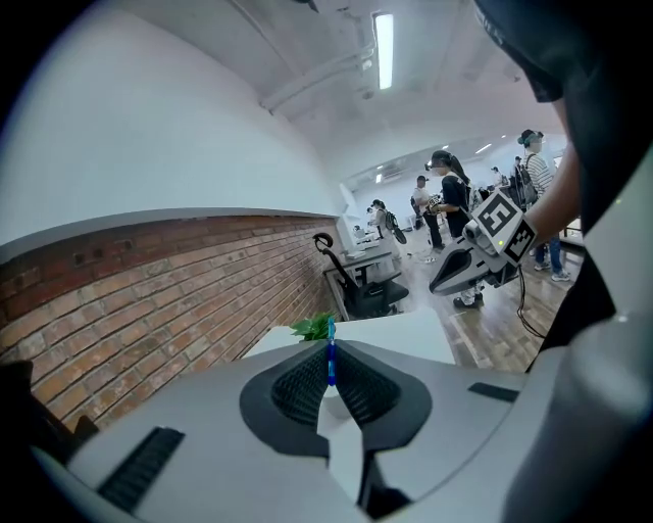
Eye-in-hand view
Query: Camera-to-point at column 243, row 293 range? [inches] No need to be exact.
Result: ~31 inches
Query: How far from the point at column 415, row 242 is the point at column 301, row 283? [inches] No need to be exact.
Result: ~166 inches
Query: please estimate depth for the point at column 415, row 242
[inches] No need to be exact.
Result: ~170 inches
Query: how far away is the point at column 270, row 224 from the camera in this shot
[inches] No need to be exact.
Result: ~46 inches
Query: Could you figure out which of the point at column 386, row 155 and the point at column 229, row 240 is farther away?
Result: The point at column 386, row 155
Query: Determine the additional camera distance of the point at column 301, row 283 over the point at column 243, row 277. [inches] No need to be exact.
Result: ~22 inches
